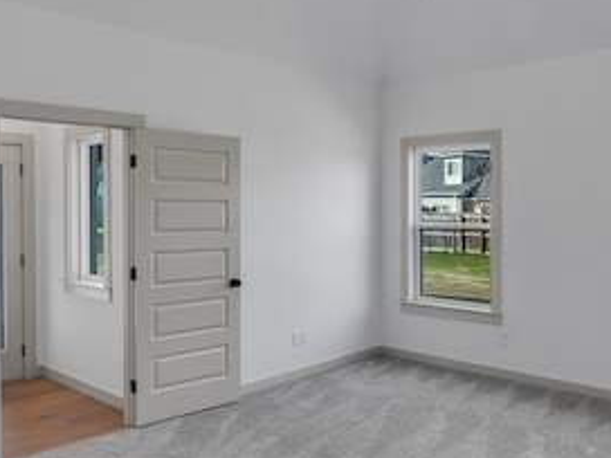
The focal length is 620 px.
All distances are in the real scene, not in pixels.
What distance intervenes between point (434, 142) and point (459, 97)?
472 millimetres

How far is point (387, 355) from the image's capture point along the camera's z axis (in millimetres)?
6125

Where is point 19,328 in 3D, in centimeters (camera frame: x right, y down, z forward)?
(-247, 87, 577)

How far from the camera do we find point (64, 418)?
4.69 m

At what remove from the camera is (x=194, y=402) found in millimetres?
4655

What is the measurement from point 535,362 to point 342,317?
177cm

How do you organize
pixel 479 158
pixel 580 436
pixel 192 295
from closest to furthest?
1. pixel 580 436
2. pixel 192 295
3. pixel 479 158

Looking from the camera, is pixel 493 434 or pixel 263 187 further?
pixel 263 187

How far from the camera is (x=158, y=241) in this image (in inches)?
176

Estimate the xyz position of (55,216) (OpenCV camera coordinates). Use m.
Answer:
(-2.13, -0.12, 5.64)

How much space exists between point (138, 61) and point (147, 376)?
2.16 m

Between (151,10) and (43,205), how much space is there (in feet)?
7.57

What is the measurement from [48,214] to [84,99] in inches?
74.5

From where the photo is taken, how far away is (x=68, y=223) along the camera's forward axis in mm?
5498

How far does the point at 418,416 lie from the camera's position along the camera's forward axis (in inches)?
173

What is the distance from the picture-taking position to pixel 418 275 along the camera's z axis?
6.04 metres

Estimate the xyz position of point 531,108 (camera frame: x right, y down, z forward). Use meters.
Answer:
(1.89, -1.00, 5.00)

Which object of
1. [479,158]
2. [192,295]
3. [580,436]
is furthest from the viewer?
[479,158]

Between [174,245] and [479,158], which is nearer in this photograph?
[174,245]

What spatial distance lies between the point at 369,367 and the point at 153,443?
228 centimetres

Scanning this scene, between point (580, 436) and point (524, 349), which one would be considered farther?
point (524, 349)

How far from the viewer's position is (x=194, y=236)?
15.3 ft

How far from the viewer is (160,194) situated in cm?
448
